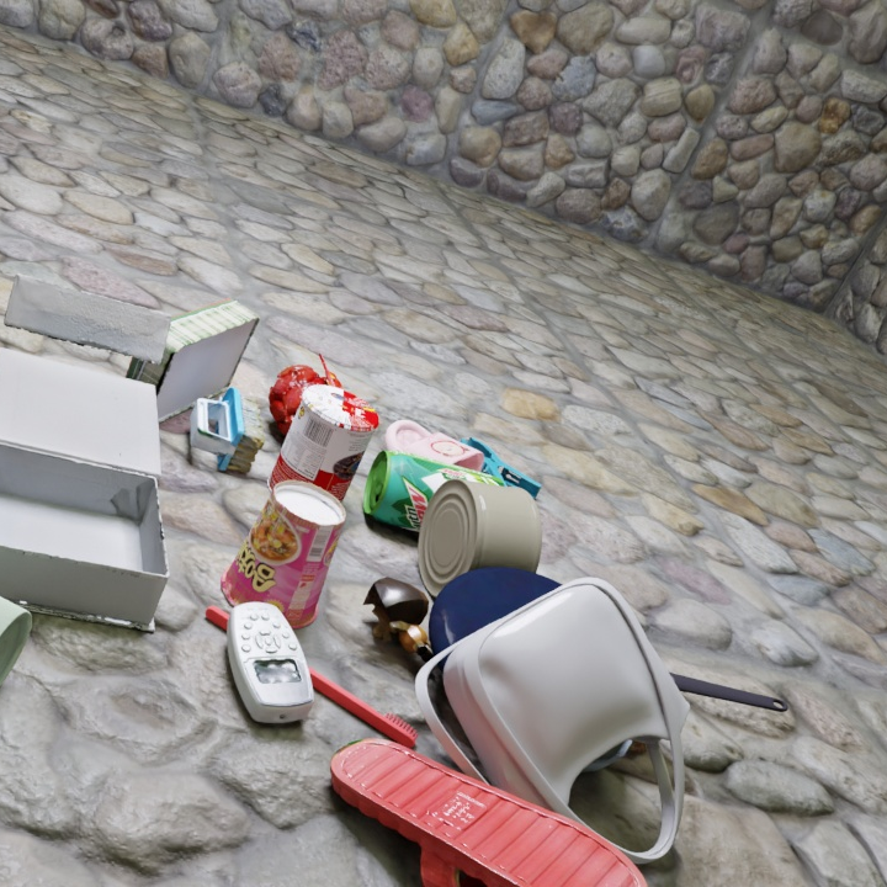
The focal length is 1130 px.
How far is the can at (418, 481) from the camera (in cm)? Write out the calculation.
Edge pixels: (377, 455), (501, 484)
Physical span across the view: about 14.2 cm
Span in the image = sqrt((501 - 377)^2 + (484 - 455)^2) = 127 px
Distance = focal length * physical span / span in the image = 1130 * 14.2 / 127 = 126.3 cm
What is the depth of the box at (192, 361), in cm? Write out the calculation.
Edge pixels: (258, 317), (158, 421)
Physical span across the view: about 16.5 cm
Span in the image = sqrt((258 - 158)^2 + (421 - 317)^2) = 144 px
Distance = focal length * physical span / span in the image = 1130 * 16.5 / 144 = 129.5 cm
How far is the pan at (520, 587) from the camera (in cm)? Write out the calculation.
Edge pixels: (429, 643), (786, 704)
Physical span across the view: about 33.3 cm
Span in the image = sqrt((786 - 429)^2 + (704 - 643)^2) = 362 px
Distance = focal length * physical span / span in the image = 1130 * 33.3 / 362 = 103.9 cm
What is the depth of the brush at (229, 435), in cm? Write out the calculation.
Edge pixels: (230, 386), (230, 473)
Physical span across the view: about 9.7 cm
Span in the image = 473 - 386 = 87 px
Distance = focal length * physical span / span in the image = 1130 * 9.7 / 87 = 126.0 cm
